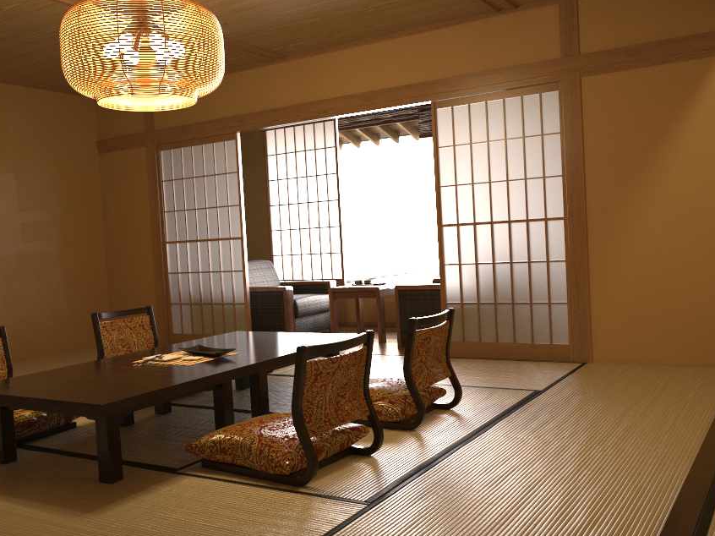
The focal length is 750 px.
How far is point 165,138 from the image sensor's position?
7062 mm

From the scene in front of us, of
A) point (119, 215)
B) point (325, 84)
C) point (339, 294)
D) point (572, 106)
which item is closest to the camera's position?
point (572, 106)

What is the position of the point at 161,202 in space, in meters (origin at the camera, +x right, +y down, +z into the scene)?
(-1.88, -0.63, 7.16)

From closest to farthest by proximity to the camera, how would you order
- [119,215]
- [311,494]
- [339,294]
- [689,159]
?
1. [311,494]
2. [689,159]
3. [339,294]
4. [119,215]

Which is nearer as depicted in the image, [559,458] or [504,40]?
[559,458]

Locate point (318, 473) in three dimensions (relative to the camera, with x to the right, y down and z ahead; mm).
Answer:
(-159, 831, 3023)

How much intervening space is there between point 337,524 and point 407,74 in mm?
4028

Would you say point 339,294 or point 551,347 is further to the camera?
point 339,294

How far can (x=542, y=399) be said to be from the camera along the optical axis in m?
4.14

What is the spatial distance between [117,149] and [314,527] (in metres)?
5.80

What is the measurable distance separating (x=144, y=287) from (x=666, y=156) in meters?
4.87

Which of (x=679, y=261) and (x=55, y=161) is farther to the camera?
(x=55, y=161)

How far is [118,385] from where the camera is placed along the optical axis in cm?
324

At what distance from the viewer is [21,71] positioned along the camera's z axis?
627 cm

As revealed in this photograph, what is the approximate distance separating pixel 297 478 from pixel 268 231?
19.5 ft

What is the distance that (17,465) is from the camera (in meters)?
3.36

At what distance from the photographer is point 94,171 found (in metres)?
7.50

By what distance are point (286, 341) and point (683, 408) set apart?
7.12 ft

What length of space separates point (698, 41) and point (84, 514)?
4342 mm

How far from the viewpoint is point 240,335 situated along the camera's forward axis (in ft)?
15.9

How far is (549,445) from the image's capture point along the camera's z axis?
326cm

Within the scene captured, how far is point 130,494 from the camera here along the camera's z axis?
114 inches

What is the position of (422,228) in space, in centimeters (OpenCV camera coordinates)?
(123, -75, 1436)
